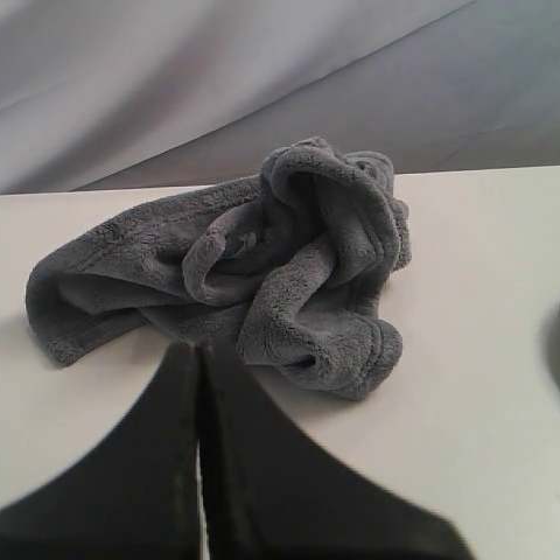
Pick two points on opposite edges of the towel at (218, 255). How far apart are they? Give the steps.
Actual size ~ 23.8 cm
Opposite edges: (77, 239), (388, 275)
Apparent size = sqrt((388 - 77)**2 + (275 - 239)**2) = 313 px
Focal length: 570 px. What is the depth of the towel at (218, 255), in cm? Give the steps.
Depth = focal length * actual size / apparent size = 570 * 23.8 / 313 = 43.3 cm
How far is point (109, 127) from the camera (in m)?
1.097
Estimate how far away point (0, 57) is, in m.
1.036
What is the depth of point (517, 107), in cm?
107.5
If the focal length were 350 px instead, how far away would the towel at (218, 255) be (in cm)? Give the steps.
Depth = focal length * actual size / apparent size = 350 * 23.8 / 313 = 26.6 cm
